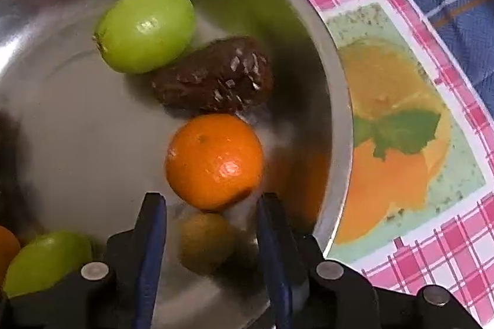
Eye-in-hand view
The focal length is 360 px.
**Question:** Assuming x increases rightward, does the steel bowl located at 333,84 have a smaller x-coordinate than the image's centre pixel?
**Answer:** no

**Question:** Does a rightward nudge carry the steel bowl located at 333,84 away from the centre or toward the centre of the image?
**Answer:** away from the centre

